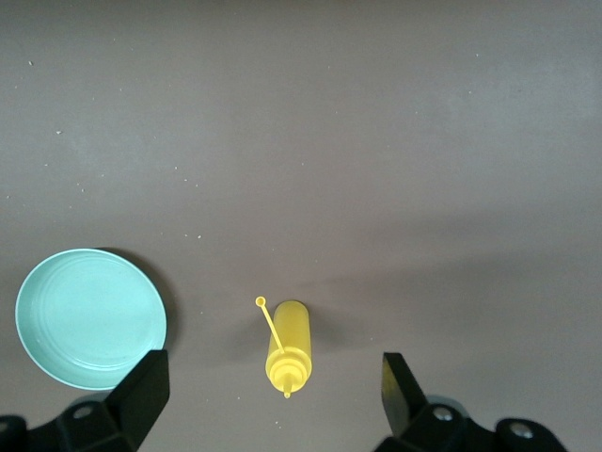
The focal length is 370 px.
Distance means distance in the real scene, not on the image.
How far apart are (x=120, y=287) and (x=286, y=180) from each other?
0.269 meters

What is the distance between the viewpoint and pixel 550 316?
0.509 meters

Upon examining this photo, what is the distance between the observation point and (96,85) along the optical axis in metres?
0.459

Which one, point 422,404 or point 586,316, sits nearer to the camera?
point 422,404

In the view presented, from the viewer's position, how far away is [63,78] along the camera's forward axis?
0.457 m

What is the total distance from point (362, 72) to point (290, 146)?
0.428 ft

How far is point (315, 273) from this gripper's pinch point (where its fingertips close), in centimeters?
33.4

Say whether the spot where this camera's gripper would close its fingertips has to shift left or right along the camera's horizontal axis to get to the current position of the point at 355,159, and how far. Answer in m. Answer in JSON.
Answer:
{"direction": "right", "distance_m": 0.078}

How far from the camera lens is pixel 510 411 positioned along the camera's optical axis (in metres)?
0.531

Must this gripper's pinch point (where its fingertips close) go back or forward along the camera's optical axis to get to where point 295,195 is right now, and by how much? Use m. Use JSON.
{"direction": "forward", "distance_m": 0.317}

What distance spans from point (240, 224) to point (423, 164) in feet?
0.834

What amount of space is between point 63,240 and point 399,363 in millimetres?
506

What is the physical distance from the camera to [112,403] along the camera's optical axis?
4.46 inches

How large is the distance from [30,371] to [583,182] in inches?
31.95

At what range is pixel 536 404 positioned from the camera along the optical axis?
1.738ft

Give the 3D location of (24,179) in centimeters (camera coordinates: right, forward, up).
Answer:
(-36.8, 47.6, 6.4)

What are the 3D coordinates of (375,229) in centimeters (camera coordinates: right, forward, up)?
(9.7, 48.7, -0.2)

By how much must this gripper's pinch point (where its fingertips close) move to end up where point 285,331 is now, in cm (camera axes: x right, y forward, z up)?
(-0.9, 24.6, -5.8)

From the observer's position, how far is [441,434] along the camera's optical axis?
0.312ft

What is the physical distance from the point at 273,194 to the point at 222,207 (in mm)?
70

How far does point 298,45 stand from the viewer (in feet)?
1.486

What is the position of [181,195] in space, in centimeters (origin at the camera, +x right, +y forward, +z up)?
(-16.2, 48.0, 4.2)

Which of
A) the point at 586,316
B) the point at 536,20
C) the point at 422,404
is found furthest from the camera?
the point at 586,316

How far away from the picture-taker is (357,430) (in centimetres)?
53.5

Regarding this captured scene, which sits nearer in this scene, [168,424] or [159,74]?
[159,74]

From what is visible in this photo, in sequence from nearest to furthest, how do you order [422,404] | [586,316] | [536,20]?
[422,404] → [536,20] → [586,316]
